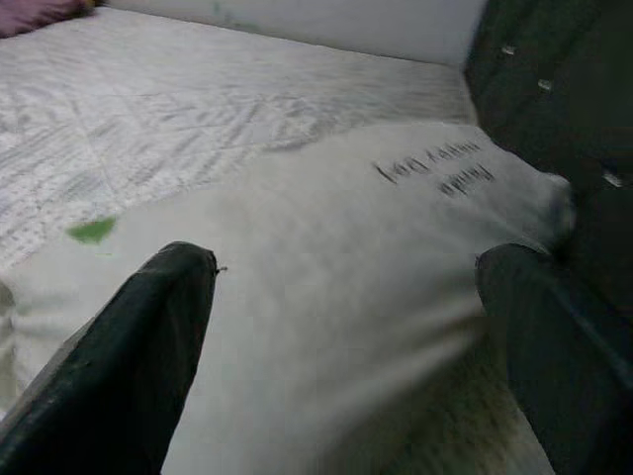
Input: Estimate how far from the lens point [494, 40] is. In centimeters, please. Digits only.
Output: 92.9
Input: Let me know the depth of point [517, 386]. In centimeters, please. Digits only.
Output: 8.6
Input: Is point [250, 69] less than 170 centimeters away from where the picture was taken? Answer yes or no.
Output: yes
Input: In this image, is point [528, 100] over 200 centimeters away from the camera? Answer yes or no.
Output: no
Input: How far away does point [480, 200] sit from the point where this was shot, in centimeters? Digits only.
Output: 37.9
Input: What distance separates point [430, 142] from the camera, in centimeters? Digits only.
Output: 43.6
